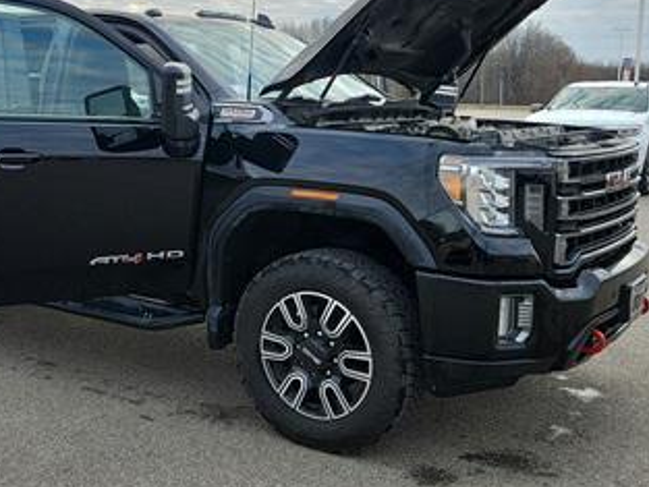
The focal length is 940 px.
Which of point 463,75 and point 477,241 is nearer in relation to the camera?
point 477,241

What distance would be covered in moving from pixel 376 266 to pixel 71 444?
4.92 feet

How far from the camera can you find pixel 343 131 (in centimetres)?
401

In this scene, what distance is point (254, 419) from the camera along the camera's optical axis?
4.41 meters

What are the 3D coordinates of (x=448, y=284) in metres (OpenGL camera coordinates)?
(0.47, -0.16, -3.76)

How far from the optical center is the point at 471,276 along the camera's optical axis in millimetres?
3768

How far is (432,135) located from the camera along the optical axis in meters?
3.92

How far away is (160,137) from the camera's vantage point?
4.23 meters

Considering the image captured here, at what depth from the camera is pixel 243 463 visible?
3.91 m

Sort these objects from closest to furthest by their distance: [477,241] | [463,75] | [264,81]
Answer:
[477,241]
[264,81]
[463,75]

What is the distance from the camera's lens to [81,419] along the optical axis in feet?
14.0

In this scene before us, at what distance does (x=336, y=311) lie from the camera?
3.97m

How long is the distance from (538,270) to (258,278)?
116 centimetres

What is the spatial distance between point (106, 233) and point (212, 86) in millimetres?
864

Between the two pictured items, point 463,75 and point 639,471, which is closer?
point 639,471

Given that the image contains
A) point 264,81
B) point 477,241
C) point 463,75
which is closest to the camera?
point 477,241

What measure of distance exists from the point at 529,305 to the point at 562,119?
10640 millimetres

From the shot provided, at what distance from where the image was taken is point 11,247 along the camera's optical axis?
4.08m

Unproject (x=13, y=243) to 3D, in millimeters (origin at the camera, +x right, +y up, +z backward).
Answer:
(-1392, -5, -4088)

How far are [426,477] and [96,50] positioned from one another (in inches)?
94.5

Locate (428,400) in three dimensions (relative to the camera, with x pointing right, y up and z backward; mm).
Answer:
(502, -775, -4847)

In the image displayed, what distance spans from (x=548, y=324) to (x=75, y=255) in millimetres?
2040
